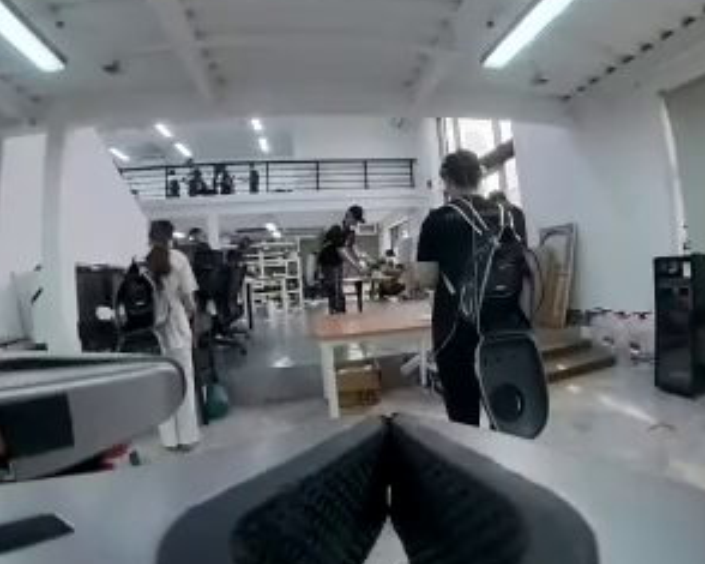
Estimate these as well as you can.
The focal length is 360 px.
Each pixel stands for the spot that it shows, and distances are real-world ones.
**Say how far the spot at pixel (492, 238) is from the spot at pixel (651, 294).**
9.1 feet

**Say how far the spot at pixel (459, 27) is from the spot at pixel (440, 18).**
0.6 feet

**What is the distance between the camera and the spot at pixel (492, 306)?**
4.8 feet

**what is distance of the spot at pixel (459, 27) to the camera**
7.3 feet

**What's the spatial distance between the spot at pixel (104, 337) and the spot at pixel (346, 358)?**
7.0 feet

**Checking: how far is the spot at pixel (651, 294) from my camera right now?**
9.5 feet

